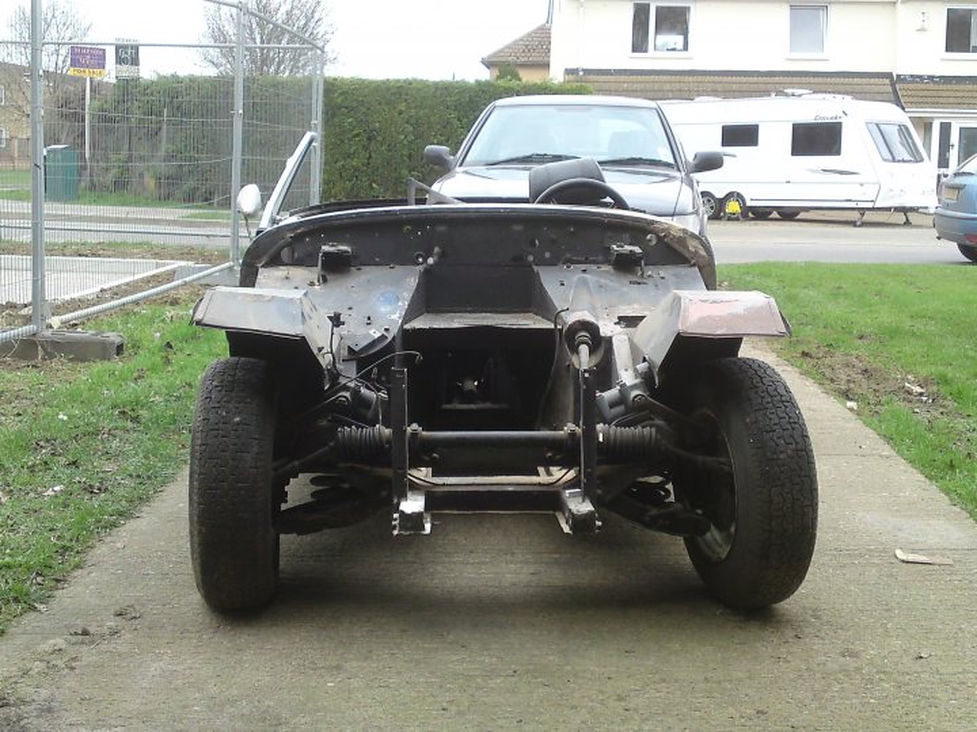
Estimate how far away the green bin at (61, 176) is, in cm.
864.1
